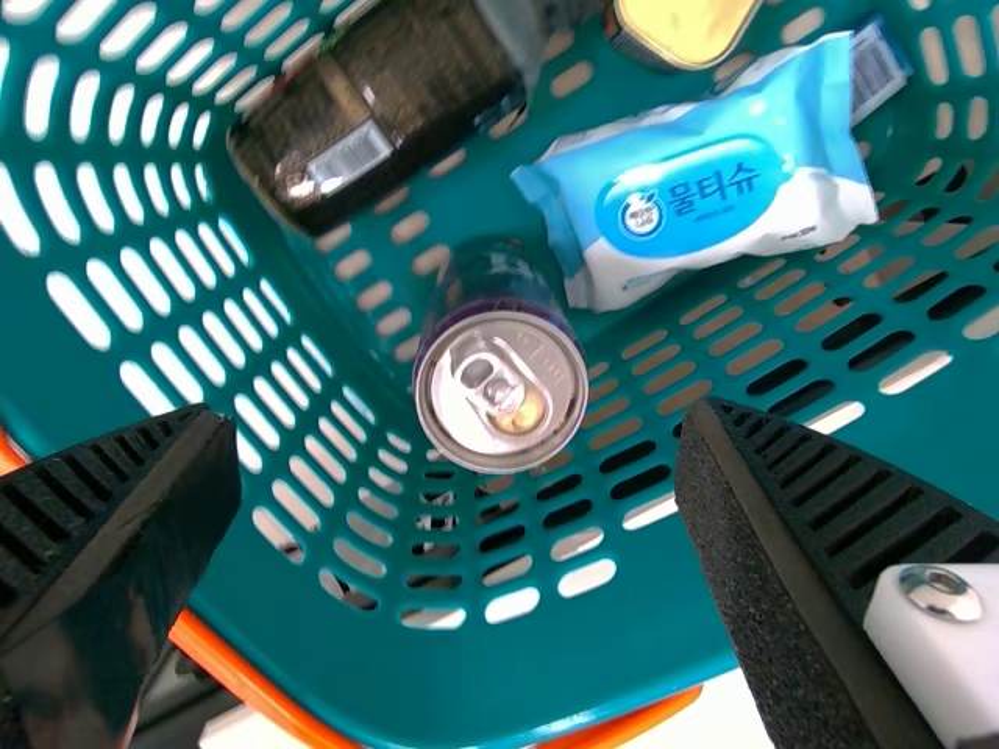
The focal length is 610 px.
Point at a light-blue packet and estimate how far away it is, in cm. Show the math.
Position in the image: (667, 191)
Edges: (548, 229), (849, 132)
Size in the image = √((849 - 548)² + (229 - 132)²) = 316 px
Physical size ≈ 13.8 cm
Depth = focal length · physical size / size in the image = 610 · 13.8 / 316 = 26.6 cm
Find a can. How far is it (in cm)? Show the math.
Position in the image: (501, 383)
Edges: (415, 395), (567, 323)
Size in the image = √((567 - 415)² + (395 - 323)²) = 168 px
Physical size ≈ 5.2 cm
Depth = focal length · physical size / size in the image = 610 · 5.2 / 168 = 18.9 cm
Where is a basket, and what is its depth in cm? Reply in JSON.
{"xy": [408, 599], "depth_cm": 23.8}
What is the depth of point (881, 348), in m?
0.223
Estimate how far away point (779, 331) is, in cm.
26.0
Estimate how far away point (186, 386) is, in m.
0.222
